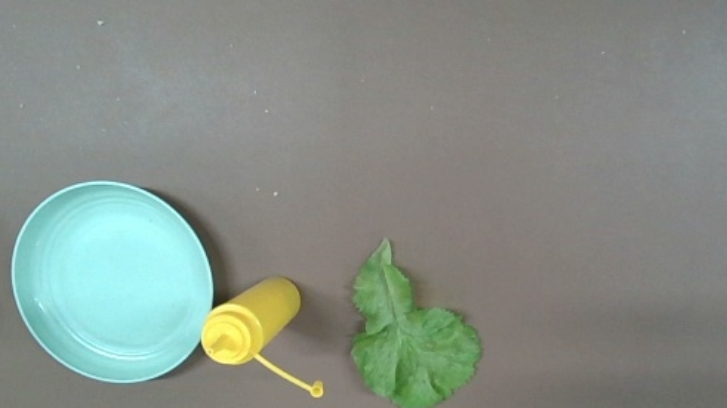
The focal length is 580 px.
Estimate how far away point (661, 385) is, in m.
0.567
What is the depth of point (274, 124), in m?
0.536
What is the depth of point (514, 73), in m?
0.518
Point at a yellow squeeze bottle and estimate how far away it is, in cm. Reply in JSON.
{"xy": [242, 324], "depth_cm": 42.0}
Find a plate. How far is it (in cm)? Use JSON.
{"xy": [110, 269], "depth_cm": 56.6}
